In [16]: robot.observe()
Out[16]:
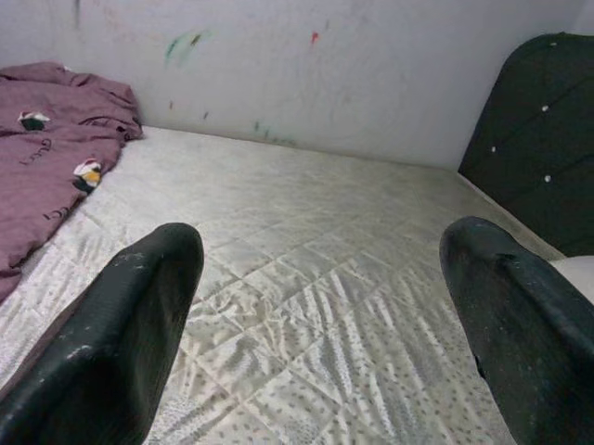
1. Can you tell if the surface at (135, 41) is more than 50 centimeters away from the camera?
Yes
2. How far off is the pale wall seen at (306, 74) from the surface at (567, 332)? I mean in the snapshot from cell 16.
That's roughly 133.6 centimeters.
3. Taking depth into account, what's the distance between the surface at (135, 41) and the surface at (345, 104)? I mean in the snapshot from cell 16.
approx 71.1 centimeters
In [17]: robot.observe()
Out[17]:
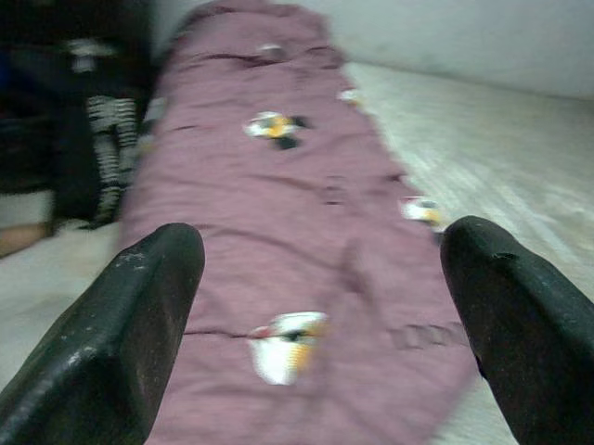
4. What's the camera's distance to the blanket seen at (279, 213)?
52.9 centimeters.
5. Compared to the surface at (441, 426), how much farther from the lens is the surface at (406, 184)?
Something like 36.5 centimeters.
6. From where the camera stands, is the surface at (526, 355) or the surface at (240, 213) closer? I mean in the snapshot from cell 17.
Closer: the surface at (526, 355)
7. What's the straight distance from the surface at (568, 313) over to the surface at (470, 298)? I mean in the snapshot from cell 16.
They're about 2.6 centimeters apart.
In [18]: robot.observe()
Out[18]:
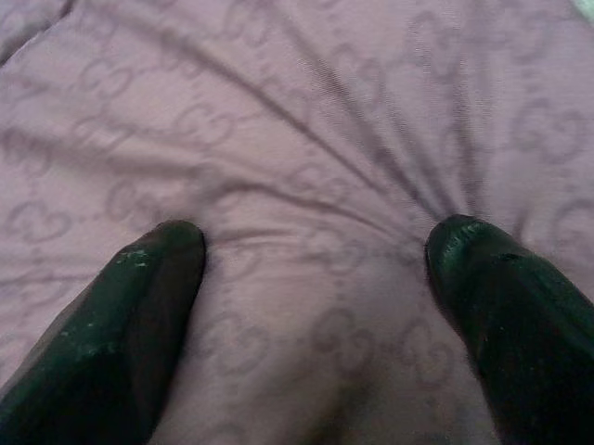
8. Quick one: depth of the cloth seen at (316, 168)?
10.3 centimeters from the camera.
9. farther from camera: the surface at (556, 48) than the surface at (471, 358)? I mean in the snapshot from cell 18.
Yes
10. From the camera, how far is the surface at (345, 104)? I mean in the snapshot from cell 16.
It's 135.4 centimeters away.
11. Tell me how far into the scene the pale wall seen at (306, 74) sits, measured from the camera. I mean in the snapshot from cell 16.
It's roughly 129.0 centimeters from the lens.
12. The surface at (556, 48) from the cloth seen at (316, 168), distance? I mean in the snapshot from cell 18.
Best guess: 7.9 centimeters.
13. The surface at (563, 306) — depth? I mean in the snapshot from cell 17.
I'd estimate 6.2 centimeters.
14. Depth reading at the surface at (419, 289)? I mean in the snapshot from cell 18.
The camera is 9.3 centimeters from the surface at (419, 289).
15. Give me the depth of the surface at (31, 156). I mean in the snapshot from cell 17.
About 96.5 centimeters from the camera.
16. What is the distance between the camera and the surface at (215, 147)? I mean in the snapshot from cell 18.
About 10.6 centimeters from the camera.
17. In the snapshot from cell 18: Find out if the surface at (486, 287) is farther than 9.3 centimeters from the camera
No
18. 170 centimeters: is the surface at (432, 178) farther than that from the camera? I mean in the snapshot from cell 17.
No
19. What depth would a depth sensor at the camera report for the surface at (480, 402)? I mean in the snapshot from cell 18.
8.1 centimeters or so.
